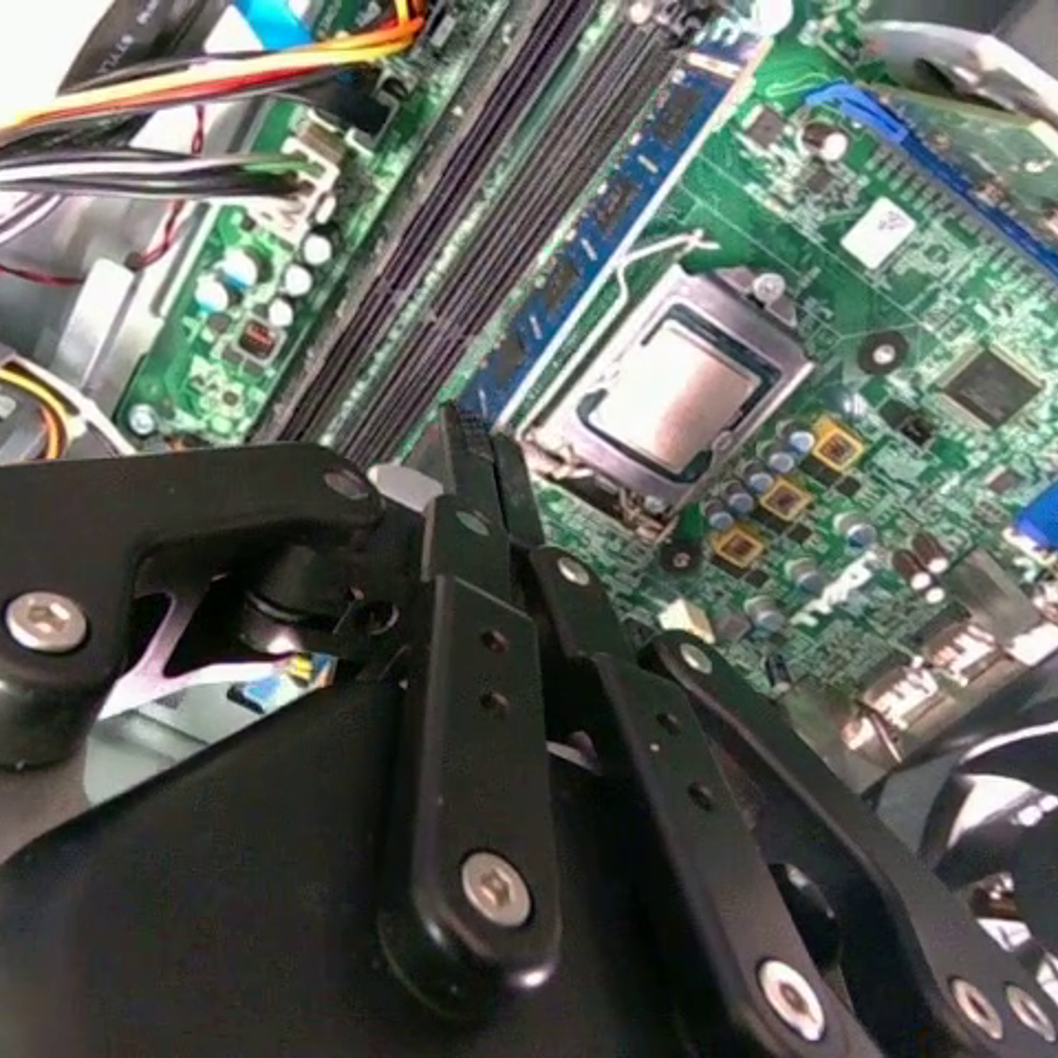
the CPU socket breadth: 5.7 centimetres.
